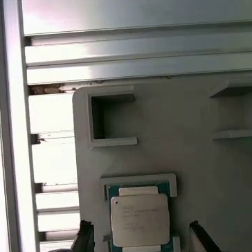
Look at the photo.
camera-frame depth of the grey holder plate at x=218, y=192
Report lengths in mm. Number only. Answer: 213
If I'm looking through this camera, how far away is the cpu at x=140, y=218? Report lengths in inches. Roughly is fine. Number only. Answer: 8
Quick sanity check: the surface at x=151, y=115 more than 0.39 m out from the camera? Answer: no
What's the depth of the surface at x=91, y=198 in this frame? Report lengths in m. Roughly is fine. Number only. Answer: 0.21
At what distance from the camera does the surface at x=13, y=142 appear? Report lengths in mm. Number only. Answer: 223
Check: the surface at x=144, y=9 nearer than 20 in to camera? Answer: yes
